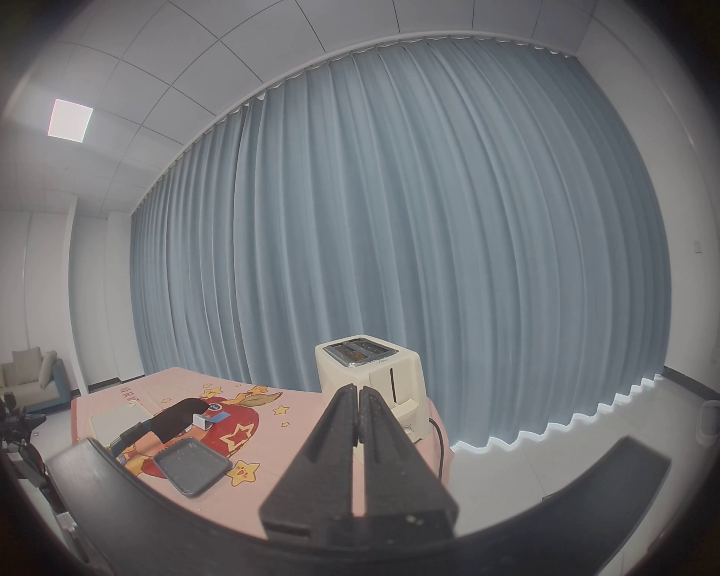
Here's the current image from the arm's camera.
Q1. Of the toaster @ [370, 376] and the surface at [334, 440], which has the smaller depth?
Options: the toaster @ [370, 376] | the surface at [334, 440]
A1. the surface at [334, 440]

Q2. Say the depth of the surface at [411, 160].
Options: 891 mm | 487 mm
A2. 891 mm

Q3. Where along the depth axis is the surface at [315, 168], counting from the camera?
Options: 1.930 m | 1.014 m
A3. 1.014 m

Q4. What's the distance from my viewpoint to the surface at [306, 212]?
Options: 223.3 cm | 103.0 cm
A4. 103.0 cm

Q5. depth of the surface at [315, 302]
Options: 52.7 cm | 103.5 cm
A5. 103.5 cm

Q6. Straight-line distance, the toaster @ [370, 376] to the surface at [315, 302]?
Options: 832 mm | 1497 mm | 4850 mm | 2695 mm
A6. 832 mm

